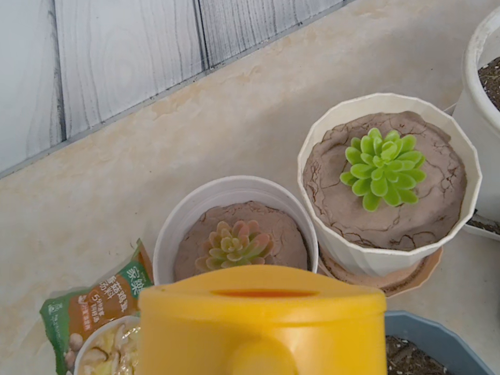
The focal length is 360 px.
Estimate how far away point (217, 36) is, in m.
0.50
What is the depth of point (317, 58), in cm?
50.1
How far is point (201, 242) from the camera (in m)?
0.30
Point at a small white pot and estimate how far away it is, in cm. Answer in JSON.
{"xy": [369, 261], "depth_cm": 26.6}
